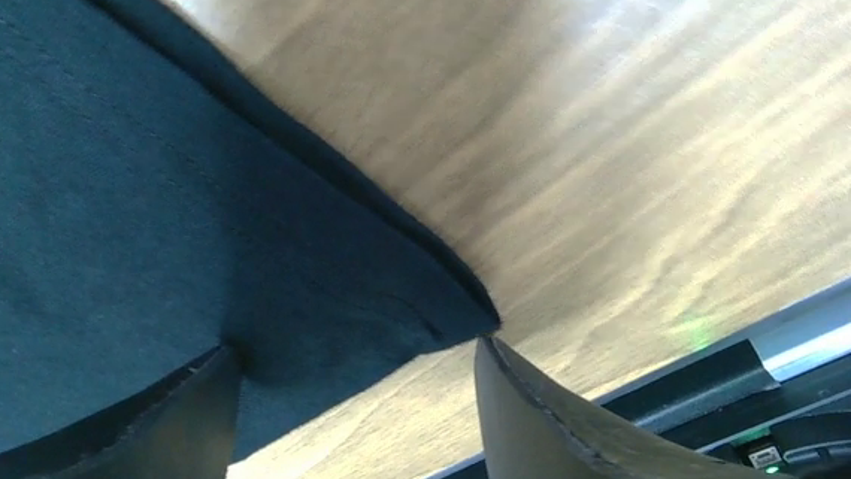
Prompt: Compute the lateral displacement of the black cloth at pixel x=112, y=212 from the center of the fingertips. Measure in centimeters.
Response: 4.8 cm left

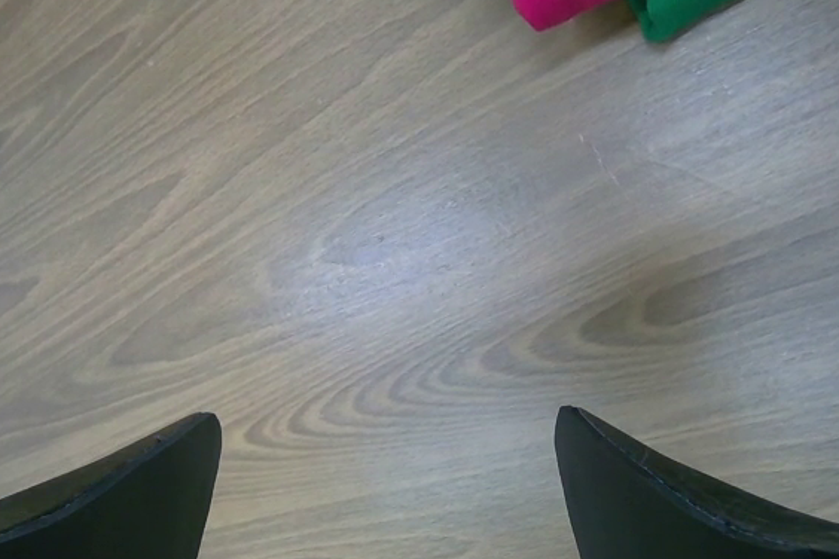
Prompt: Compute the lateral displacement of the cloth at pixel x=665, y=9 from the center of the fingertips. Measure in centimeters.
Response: 8.2 cm right

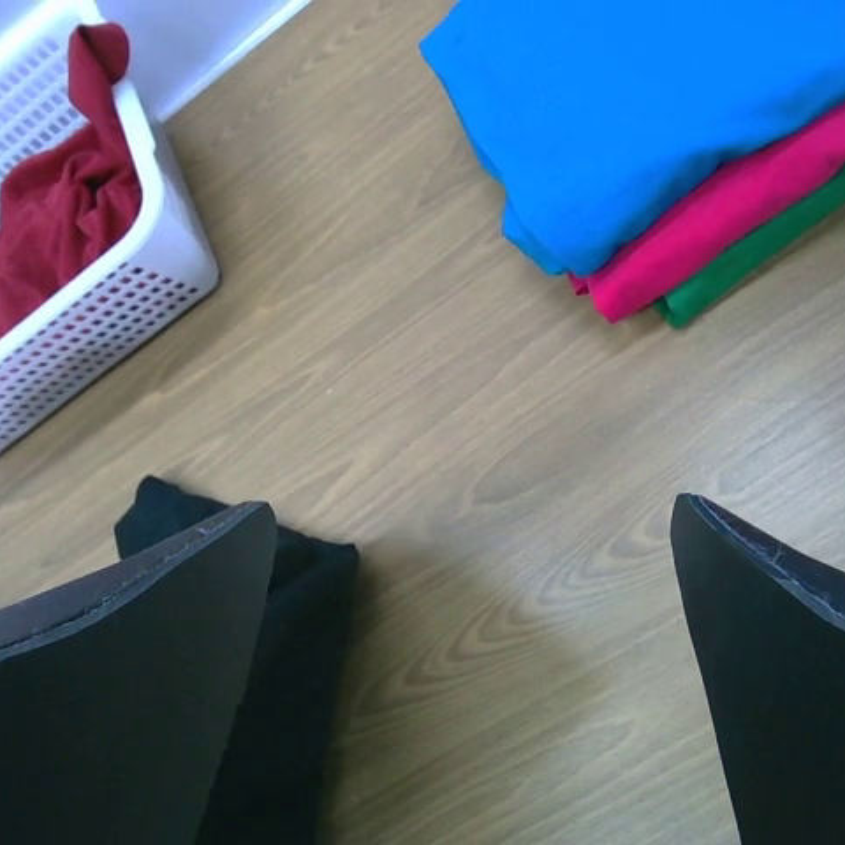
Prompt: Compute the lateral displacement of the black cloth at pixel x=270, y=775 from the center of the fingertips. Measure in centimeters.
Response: 12.1 cm left

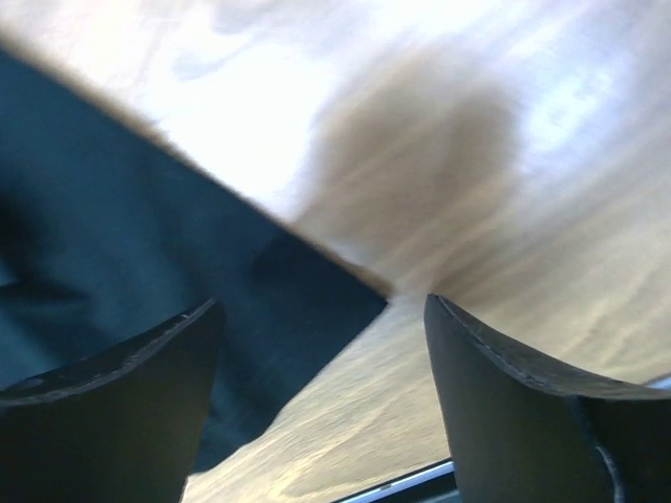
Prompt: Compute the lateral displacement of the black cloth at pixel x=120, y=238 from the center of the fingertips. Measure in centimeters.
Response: 8.4 cm left

